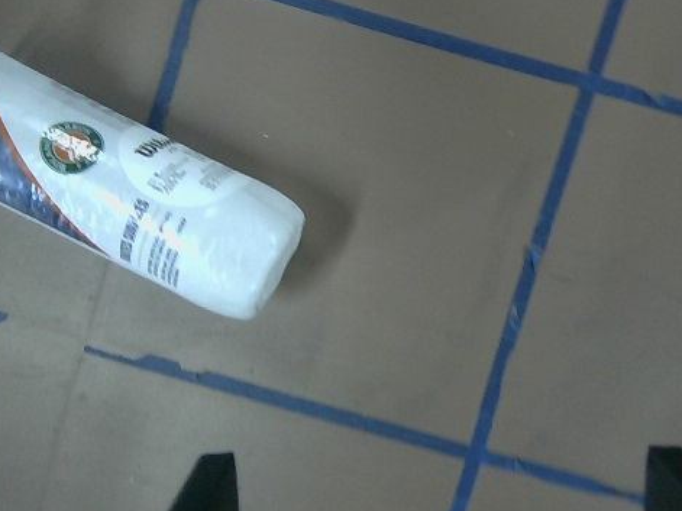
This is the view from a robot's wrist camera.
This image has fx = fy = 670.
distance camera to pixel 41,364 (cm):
43.3
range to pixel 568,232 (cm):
39.7
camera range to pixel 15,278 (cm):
42.9
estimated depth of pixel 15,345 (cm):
43.4
